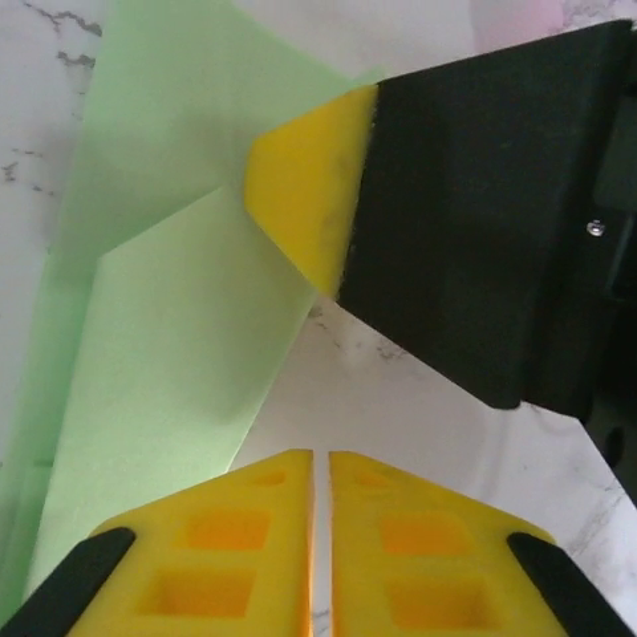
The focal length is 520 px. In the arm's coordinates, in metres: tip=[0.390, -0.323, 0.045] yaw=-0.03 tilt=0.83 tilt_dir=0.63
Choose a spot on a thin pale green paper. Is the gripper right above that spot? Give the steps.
Thin pale green paper: at (193, 80)
Spot straight below the gripper: (233, 439)
Gap right in the picture: about -0.010 m
Gap up in the picture: about 0.078 m
Picture right, in the arm's axes = (cos(yaw), sin(yaw)) = (cos(-0.03), sin(-0.03)) = (1.000, -0.030)
Picture up, in the arm's axes = (-sin(yaw), cos(yaw)) = (0.030, 1.000)
Move = gap right * picture right + gap up * picture up = -0.010 * (1.000, -0.030) + 0.078 * (0.030, 1.000) = (-0.008, 0.078) m
New position = tip + move = (0.390, -0.323) + (-0.008, 0.078) = (0.382, -0.245) m
Distance to move = sqrt((-0.008)^2 + 0.078^2) = 0.078 m
Lined up (within 0.02 m)? 0.078 >= 0.02, so no
